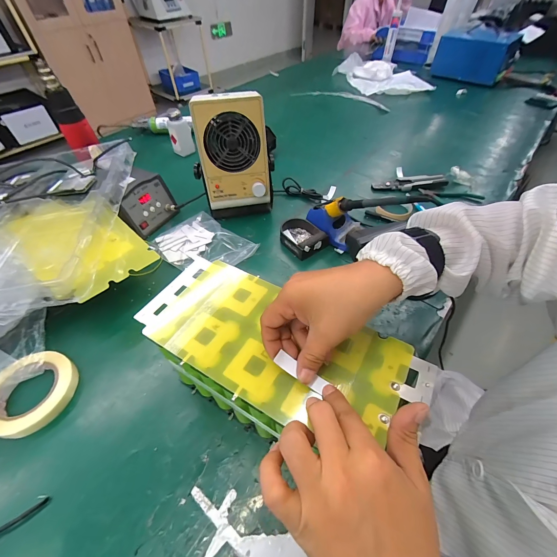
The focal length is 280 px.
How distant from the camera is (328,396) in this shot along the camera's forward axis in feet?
0.837

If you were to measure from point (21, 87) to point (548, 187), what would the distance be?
280.1 centimetres

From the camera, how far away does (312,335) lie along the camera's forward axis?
0.832 feet

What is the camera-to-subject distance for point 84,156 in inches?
26.00

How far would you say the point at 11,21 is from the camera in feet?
5.318

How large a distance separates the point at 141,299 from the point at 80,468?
266mm

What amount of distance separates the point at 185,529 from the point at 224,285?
0.281m

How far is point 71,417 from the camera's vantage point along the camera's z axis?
0.394 metres

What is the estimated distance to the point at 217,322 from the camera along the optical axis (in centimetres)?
32.7

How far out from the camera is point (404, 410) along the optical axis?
215 millimetres

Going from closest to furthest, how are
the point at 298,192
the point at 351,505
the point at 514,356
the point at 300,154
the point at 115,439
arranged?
the point at 351,505
the point at 115,439
the point at 298,192
the point at 300,154
the point at 514,356

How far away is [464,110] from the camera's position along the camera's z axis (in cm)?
108.2

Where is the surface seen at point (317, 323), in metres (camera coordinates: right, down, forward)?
(0.035, 0.041, 0.248)

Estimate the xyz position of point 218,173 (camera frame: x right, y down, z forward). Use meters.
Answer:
(-0.128, -0.222, 0.585)

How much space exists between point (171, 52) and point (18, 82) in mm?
1072

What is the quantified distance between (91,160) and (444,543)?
90.5 cm

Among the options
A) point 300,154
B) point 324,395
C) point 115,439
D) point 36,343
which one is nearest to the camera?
point 324,395

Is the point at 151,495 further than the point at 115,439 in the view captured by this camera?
No

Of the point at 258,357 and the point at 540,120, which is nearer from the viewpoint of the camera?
the point at 258,357

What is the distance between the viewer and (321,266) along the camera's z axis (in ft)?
1.920

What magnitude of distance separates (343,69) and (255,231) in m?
1.162

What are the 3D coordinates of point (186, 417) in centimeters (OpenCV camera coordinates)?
(-12.9, 19.5, 38.8)

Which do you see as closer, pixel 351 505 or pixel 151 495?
pixel 351 505
